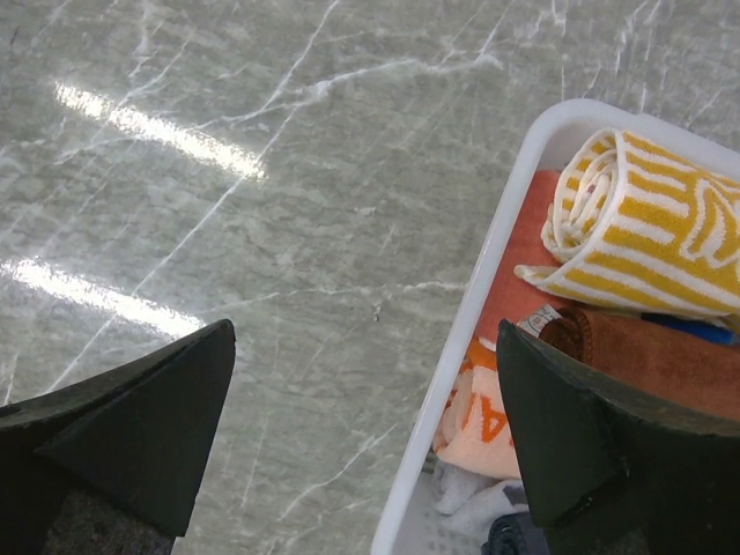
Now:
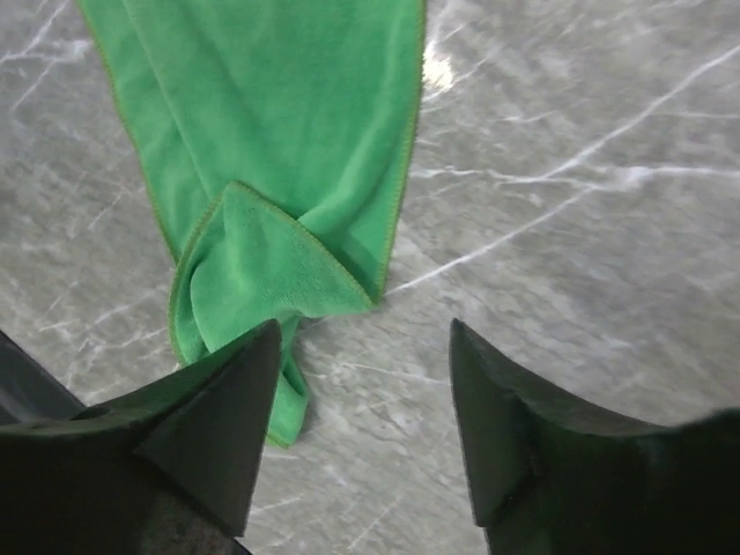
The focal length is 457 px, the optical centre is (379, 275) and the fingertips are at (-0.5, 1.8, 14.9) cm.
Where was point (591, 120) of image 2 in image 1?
[277, 61]
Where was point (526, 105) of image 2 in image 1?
[229, 64]
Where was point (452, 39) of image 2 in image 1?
[158, 34]
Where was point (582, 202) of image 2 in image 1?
[296, 118]
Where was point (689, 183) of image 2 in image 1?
[357, 82]
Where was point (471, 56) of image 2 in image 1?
[176, 41]
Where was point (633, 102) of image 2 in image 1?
[298, 41]
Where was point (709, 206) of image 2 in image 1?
[377, 92]
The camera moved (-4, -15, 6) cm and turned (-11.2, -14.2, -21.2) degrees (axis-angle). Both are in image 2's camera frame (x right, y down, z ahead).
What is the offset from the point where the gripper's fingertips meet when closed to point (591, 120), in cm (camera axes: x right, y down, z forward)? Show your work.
In image 1: (277, 61)
Lens distortion: small
With the camera's turn undone = (277, 61) rotated by (11.2, 14.2, 21.2) degrees = (496, -63)
Parallax in y = -63 - 120 = -183 px
Pixels from centre = -63 - 275 = -338 px
Depth = (focal length * move down - pixels from centre * move ahead) / parallax = (457 * (-15) - (-338) * 6) / (-183) = (-6855 - (-2028)) / (-183) = -4827 / (-183) = 26.4 cm
Right of the camera ~ 12.4 cm
Down from the camera ~ -9.0 cm
From the fingertips = (right, down, depth) - fingertips = (12.4, -9.0, 26.4) - (-0.5, 1.8, 14.9) = (12.9, -10.8, 11.5) cm
Between the fingers? no
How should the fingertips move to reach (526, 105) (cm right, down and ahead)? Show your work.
In image 1: (229, 64)
Lens distortion: small
With the camera's turn undone = (229, 64) rotated by (11.2, 14.2, 21.2) degrees = (445, -71)
Parallax in y = -71 - 105 = -176 px
Pixels from centre = -71 - 275 = -346 px
Depth = (focal length * move down - pixels from centre * move ahead) / parallax = (457 * (-15) - (-346) * 6) / (-176) = (-6855 - (-2076)) / (-176) = -4779 / (-176) = 27.2 cm
Right of the camera ~ 8.9 cm
Down from the camera ~ -10.2 cm
From the fingertips = (right, down, depth) - fingertips = (8.9, -10.2, 27.2) - (-0.5, 1.8, 14.9) = (9.4, -12.0, 12.3) cm
Between the fingers? no
